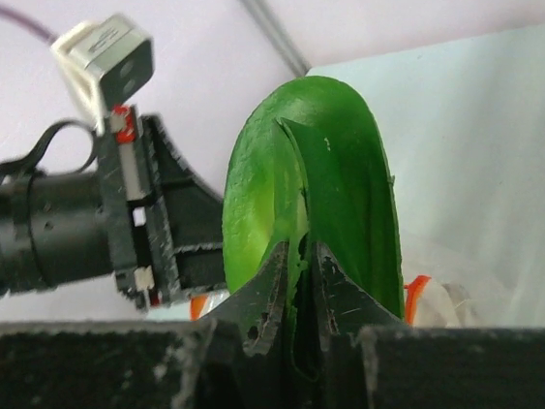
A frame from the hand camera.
Query: Which is farther out, the spot at pixel [1, 96] or the bok choy seen at [317, 186]?
Result: the spot at pixel [1, 96]
Query: From where this photo was taken, how far away is the spot at pixel [400, 169]?
Result: 55.3 centimetres
Query: Compute the depth of the spot at pixel [134, 204] in camera coordinates.
Result: 20.6 centimetres
Query: For this image, determine the depth of the spot at pixel [101, 7].
Result: 66.3 centimetres
Query: Is the separation between the spot at pixel [529, 216] and the camera under 21 centimetres?
Result: no
Query: Tell me the distance from the viewpoint to the spot at pixel [544, 14].
Result: 54.7 centimetres
